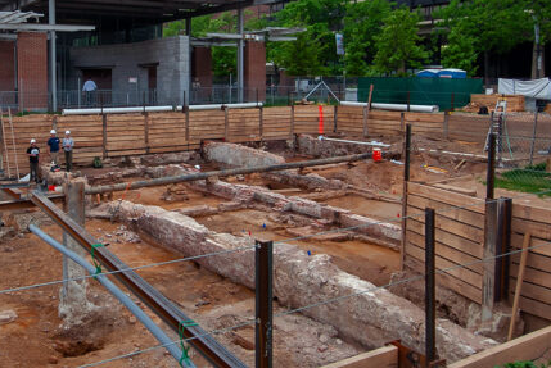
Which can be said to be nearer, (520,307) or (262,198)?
(520,307)

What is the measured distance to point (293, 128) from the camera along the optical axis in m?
26.9

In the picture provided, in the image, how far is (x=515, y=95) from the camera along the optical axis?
34306mm

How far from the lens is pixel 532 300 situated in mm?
9117

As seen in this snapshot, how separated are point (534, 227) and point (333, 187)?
976 centimetres

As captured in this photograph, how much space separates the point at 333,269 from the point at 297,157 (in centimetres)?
1655

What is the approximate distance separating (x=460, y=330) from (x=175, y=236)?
5.92 metres

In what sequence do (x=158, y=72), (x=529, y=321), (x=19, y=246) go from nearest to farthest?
1. (x=529, y=321)
2. (x=19, y=246)
3. (x=158, y=72)

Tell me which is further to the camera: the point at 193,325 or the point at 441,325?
the point at 441,325

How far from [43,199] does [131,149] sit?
1416 cm

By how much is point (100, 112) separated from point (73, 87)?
1360cm

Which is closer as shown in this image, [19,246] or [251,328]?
[251,328]

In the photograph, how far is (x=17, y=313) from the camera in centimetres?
861

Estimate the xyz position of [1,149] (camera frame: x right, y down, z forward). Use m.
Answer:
(-8.97, -1.08, 17.12)

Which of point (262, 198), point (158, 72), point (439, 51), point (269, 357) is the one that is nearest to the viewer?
point (269, 357)

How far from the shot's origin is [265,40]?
114 feet

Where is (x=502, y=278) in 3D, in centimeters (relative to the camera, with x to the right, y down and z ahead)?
(311, 126, 934)

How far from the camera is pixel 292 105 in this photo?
26279 mm

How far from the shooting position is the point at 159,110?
77.4 ft

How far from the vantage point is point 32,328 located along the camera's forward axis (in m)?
8.18

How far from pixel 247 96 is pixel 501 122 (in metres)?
15.8

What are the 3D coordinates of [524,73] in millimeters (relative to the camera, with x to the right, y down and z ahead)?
(22081, -10702, 57073)

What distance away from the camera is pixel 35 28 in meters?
23.4
